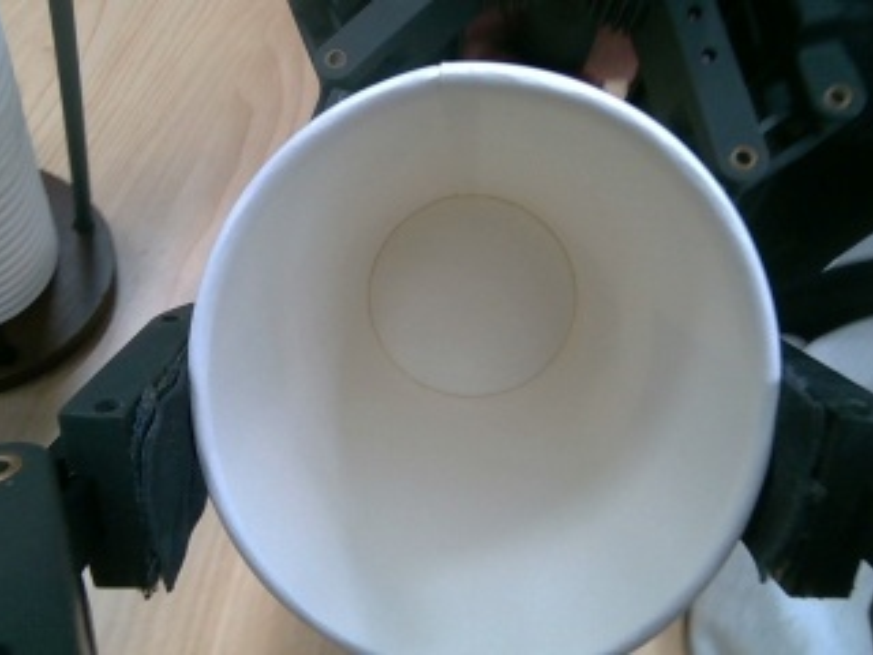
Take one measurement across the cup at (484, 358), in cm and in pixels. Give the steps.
Actual size ≈ 7.3 cm
Endpoints: (189, 358), (776, 358)
Apparent size = 776 − 189 = 587 px
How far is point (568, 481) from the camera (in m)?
0.095
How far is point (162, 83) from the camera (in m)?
0.317
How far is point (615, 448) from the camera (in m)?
0.091
